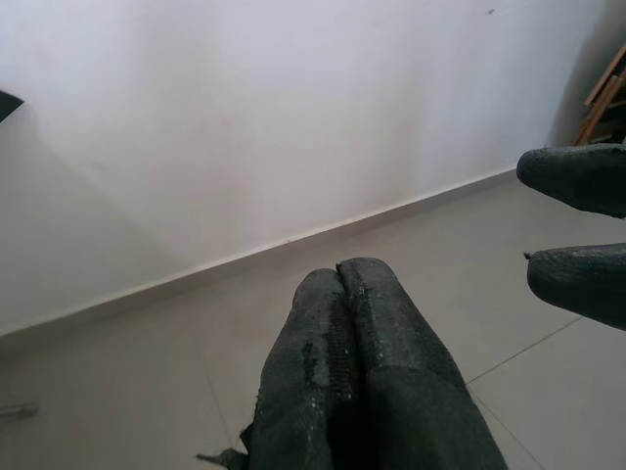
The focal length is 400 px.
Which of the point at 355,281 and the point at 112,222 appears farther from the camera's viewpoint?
the point at 112,222

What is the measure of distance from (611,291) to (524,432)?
889mm

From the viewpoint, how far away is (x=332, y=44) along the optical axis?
37.02 inches

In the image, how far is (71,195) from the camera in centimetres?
87.8

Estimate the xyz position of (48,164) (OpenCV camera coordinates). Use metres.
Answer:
(-0.563, -0.145, 0.833)

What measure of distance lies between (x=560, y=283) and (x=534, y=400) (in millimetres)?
928

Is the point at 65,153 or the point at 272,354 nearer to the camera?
the point at 272,354

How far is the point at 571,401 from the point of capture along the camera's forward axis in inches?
34.72

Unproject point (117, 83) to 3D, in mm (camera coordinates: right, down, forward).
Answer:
(-405, -306, 808)

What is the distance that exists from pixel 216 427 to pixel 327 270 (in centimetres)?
89.3

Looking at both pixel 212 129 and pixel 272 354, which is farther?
pixel 212 129

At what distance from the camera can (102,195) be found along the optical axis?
0.91 m

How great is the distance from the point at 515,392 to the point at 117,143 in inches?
41.12

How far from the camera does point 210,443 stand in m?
0.83

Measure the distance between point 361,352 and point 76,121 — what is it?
3.068 ft

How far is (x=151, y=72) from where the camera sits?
0.82 meters

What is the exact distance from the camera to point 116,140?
0.86m

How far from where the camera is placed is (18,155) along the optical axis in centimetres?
80.5

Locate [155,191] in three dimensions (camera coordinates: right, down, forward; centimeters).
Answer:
(-38.7, -10.2, 95.3)

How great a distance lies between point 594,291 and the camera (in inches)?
5.17

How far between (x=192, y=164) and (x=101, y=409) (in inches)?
23.41
